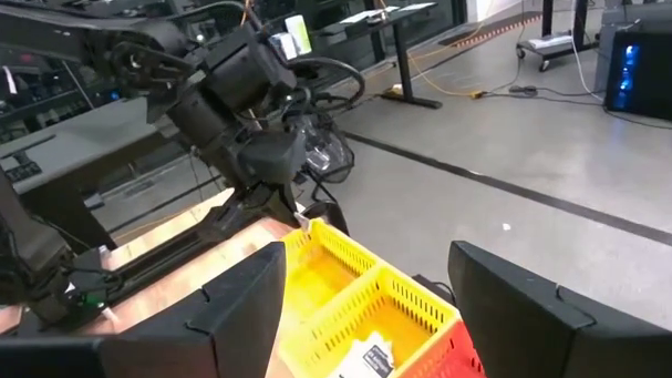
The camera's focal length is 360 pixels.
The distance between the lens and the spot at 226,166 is 0.39 m.
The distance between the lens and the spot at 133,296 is 0.59 m.
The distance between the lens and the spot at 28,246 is 0.48 m.
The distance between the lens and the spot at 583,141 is 2.20 m.
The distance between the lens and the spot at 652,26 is 2.09 m.
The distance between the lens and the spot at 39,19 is 0.32 m.
